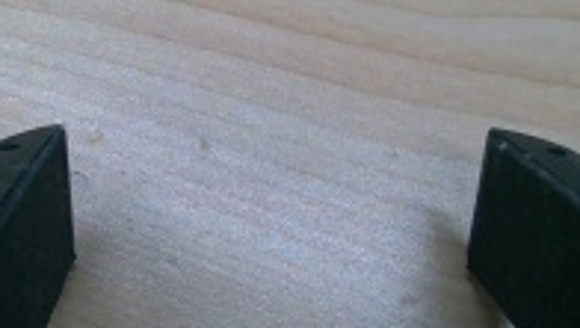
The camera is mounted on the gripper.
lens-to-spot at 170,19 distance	12 cm
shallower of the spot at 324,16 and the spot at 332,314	the spot at 332,314
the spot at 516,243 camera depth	9 cm
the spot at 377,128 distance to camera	12 cm
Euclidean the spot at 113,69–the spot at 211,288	5 cm
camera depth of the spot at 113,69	12 cm
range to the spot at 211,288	10 cm
